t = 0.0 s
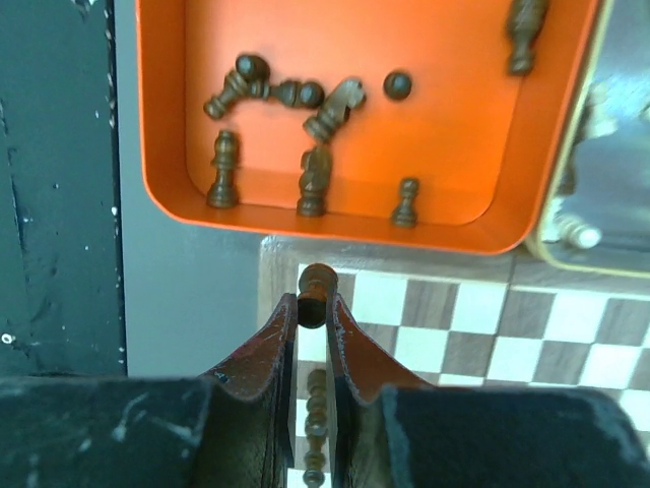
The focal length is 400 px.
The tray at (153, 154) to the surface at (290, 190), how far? approximately 8.0 centimetres
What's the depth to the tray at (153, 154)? approximately 18.6 centimetres
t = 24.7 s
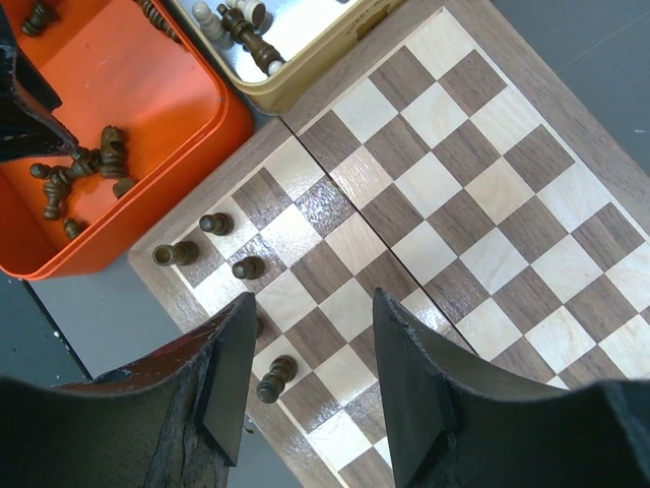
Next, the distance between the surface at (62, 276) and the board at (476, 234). approximately 27.3 centimetres
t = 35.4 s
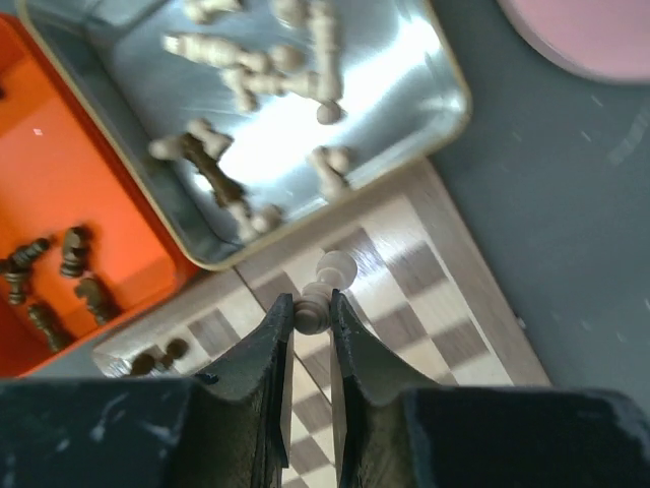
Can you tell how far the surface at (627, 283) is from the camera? approximately 27.5 centimetres
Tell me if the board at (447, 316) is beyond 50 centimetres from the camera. no
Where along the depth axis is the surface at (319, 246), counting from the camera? approximately 26.0 centimetres
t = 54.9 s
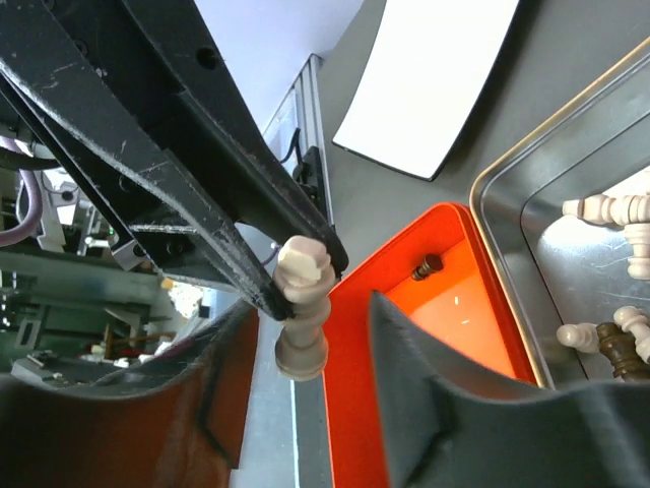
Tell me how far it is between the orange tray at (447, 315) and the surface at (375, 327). approximately 20.7 centimetres
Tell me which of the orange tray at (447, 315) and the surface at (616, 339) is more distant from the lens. the orange tray at (447, 315)
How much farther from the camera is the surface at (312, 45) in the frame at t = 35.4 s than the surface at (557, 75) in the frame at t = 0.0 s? 7.1 centimetres
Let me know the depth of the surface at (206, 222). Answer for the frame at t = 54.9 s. approximately 10.7 centimetres
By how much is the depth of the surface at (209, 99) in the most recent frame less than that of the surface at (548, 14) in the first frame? 6.8 centimetres
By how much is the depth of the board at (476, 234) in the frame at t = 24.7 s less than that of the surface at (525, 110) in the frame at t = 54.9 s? 4.8 centimetres
